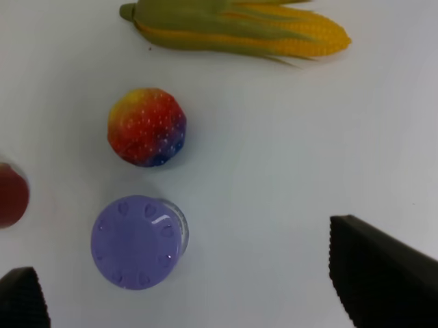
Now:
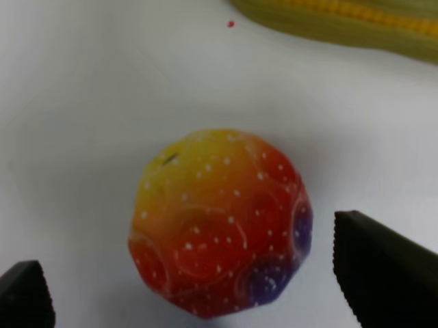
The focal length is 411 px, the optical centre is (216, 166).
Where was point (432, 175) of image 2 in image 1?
[256, 104]
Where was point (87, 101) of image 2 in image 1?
[96, 90]
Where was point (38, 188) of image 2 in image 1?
[75, 136]
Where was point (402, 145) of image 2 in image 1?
[243, 92]
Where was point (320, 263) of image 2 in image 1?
[213, 152]
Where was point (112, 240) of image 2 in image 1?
[113, 157]
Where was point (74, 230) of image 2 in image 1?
[94, 155]
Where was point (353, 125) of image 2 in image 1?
[221, 85]
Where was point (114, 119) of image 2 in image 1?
[110, 97]
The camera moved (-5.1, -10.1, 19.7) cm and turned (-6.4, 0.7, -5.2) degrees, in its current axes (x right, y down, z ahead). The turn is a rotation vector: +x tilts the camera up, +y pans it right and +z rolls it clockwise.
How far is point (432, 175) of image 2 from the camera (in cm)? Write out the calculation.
Same point in image 1: (256, 104)
Lens distortion: small
With the camera's turn undone = (256, 104) rotated by (6.4, -0.7, 5.2) degrees = (259, 60)
Disparity in x = 259 - 432 = -173 px
Pixels from centre = 259 - 216 = 43 px
Depth = (focal length * move right - pixels from centre * move ahead) / disparity = (411 * (-5.1) - 43 * 19.7) / (-173) = (-2096.1 - 847.1) / (-173) = -2943.2 / (-173) = 17.0 cm
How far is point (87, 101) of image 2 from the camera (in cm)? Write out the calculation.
Same point in image 1: (96, 90)
Lens distortion: small
With the camera's turn undone = (96, 90) rotated by (6.4, -0.7, 5.2) degrees = (97, 30)
Disparity in y = 30 - 101 = -71 px
Pixels from centre = 30 - 166 = -136 px
Depth = (focal length * move down - pixels from centre * move ahead) / disparity = (411 * (-10.1) - (-136) * 19.7) / (-71) = (-4151.1 - (-2679.2)) / (-71) = -1471.9 / (-71) = 20.7 cm
